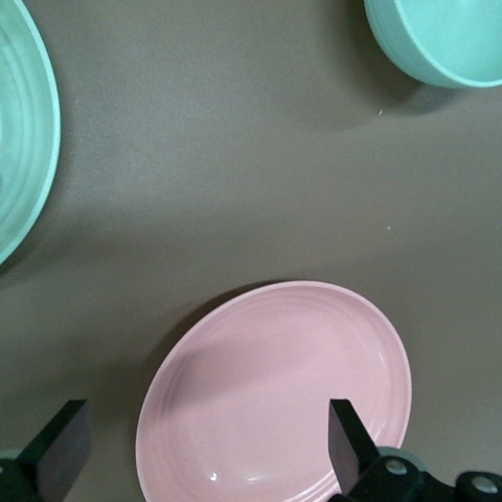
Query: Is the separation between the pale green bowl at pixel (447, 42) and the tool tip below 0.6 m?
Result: Yes
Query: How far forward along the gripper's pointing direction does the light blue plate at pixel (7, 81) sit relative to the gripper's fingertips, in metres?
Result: 0.051 m
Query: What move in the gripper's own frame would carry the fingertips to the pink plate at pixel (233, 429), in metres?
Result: 0.009 m right; 0.068 m down; 0.110 m forward
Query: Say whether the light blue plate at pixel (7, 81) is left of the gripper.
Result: Yes
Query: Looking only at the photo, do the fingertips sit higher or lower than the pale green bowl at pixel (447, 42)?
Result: Lower
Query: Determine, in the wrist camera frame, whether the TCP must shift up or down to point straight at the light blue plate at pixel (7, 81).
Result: Up
